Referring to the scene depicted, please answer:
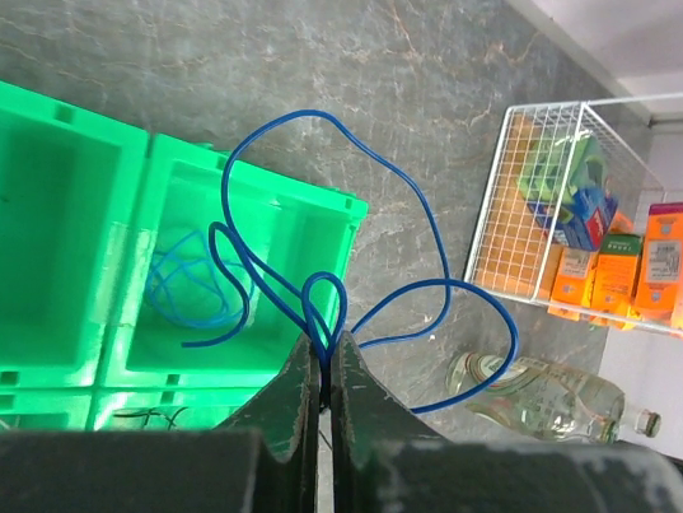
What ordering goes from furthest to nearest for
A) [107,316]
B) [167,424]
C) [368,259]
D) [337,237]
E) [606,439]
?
[368,259] > [337,237] > [167,424] > [107,316] > [606,439]

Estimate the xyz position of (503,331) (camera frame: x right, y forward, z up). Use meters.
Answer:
(0.200, 0.617, -0.093)

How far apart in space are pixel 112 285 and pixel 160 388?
2.31 inches

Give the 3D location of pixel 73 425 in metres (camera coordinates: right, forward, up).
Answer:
(-0.122, 0.220, -0.077)

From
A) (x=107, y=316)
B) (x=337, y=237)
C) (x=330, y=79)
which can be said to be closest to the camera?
(x=107, y=316)

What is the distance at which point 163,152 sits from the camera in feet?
0.745

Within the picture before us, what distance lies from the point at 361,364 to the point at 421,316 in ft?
1.310

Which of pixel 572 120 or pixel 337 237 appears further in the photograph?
pixel 572 120

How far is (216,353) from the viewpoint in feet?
0.962

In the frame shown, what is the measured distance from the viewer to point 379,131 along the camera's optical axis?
0.424m

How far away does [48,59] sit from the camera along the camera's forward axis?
0.260 meters

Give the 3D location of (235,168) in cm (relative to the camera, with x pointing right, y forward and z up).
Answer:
(-5.3, 25.3, 4.4)

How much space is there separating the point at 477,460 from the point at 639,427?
2.032 feet

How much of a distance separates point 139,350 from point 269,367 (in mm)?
75

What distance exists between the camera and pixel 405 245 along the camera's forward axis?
1.539 ft

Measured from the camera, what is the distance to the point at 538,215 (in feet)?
1.916

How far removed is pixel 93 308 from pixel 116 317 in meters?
0.010

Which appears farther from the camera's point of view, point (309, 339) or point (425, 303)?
point (425, 303)

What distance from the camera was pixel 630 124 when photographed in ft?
2.556

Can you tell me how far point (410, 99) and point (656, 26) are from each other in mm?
351

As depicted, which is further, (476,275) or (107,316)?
(476,275)

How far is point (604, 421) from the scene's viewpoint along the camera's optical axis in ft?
1.488

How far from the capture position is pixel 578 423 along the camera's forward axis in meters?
0.459
